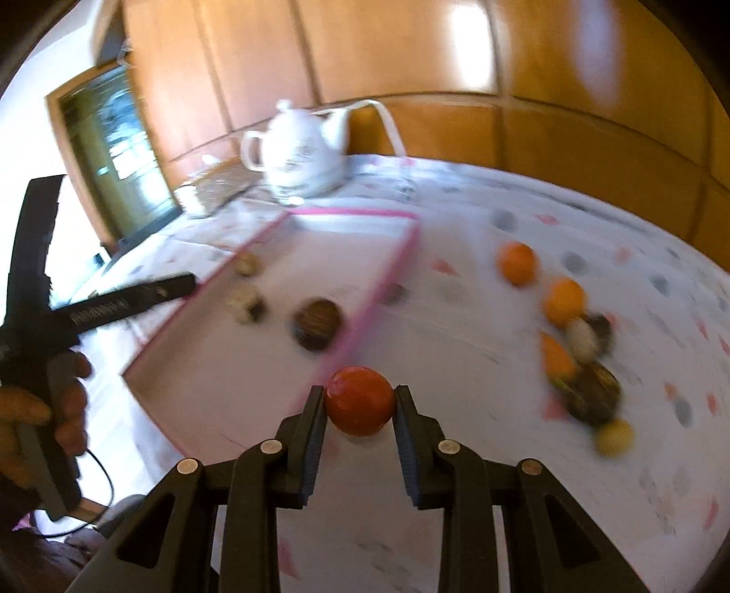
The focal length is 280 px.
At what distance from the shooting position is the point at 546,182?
1.088 ft

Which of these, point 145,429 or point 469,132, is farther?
point 469,132

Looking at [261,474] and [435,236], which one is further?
[435,236]

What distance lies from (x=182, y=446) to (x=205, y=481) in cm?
14.2

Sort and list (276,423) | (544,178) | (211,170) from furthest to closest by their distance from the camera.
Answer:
(211,170)
(544,178)
(276,423)

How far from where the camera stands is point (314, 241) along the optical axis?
329 millimetres

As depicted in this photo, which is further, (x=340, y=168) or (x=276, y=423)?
(x=340, y=168)

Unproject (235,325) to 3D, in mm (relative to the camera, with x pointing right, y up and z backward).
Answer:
(-116, -7, -246)

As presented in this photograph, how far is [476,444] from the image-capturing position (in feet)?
0.471

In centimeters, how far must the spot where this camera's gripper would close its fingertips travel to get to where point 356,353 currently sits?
7.4

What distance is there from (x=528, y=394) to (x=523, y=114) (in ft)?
1.346

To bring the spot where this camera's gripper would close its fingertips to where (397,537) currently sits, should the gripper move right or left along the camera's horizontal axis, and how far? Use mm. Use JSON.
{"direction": "right", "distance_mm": 19}

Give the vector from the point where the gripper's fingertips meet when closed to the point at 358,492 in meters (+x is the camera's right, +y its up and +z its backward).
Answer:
(-0.001, -0.060, -0.005)

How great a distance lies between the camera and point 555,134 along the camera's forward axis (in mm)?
277

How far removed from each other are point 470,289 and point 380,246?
10.8 centimetres

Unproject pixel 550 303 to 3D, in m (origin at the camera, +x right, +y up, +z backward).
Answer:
(0.153, 0.012, -0.186)

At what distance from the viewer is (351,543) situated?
11.4cm

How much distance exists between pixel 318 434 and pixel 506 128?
48.1cm

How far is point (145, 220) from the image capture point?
284.5 centimetres

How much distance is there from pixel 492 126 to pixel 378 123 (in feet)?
0.707

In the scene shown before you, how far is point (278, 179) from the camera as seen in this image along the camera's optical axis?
0.432 metres

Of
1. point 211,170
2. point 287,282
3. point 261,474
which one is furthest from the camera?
point 211,170

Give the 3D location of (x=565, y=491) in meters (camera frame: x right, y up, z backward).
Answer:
(0.056, -0.047, -0.049)

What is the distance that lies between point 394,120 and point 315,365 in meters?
0.464

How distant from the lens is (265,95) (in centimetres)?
50.7

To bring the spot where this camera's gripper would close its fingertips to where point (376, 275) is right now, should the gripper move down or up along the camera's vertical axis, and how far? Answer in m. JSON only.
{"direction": "up", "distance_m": 0.076}

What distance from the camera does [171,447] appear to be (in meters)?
0.168
